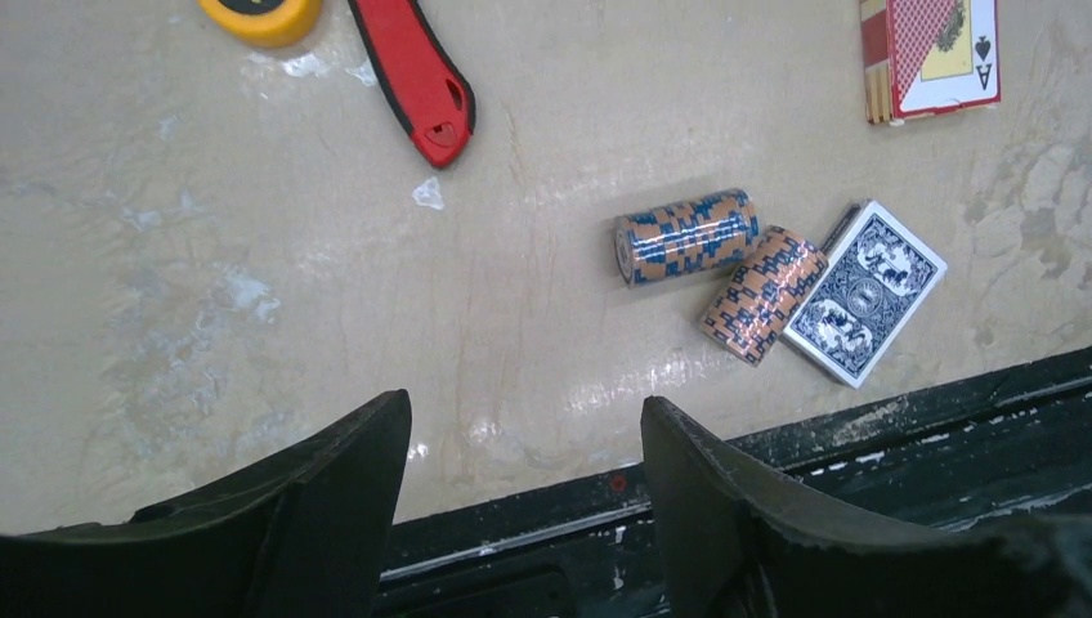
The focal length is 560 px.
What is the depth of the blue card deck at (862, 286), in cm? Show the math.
Actual size ≈ 9.0 cm
Edges: (810, 356), (905, 230)
Size in pixels = √((905 - 810)² + (356 - 230)²) = 158 px
Distance = focal length · actual size / size in pixels = 560 · 9.0 / 158 = 31.9 cm
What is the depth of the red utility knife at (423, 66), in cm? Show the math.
Actual size ≈ 3.5 cm
Edges: (384, 91), (445, 53)
Size in pixels = √((445 - 384)² + (91 - 53)²) = 72 px
Distance = focal length · actual size / size in pixels = 560 · 3.5 / 72 = 27.2 cm
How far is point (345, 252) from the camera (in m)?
0.298
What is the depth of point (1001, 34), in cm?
32.4
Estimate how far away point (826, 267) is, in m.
0.295
